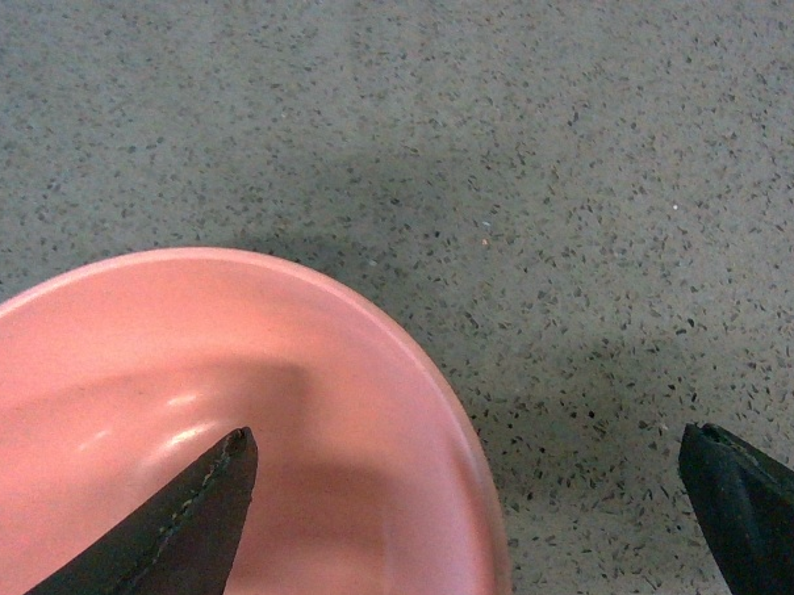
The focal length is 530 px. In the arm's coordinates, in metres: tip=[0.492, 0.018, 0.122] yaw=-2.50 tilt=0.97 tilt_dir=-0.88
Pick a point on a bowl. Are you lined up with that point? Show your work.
Bowl: pixel (126, 361)
Where the gripper would land if lowered straight down: (450, 438)
Offset right in the picture ≈ -0.084 m
Offset up in the picture ≈ 0.026 m
Picture right, in the arm's axes = (cos(yaw), sin(yaw)) = (cos(-2.50), sin(-2.50)) = (-0.801, -0.598)
Picture up, in the arm's axes = (-sin(yaw), cos(yaw)) = (0.598, -0.801)
Move = offset right · picture right + offset up · picture up = -0.084 · (-0.801, -0.598) + 0.026 · (0.598, -0.801) = (0.083, 0.029) m
Goal = tip + move = (0.492, 0.018) + (0.083, 0.029) = (0.575, 0.047) m
Length of the move = √(0.083² + 0.029²) = 0.088 m
Lined up (within 0.02 m)? 0.088 ≥ 0.02, so no
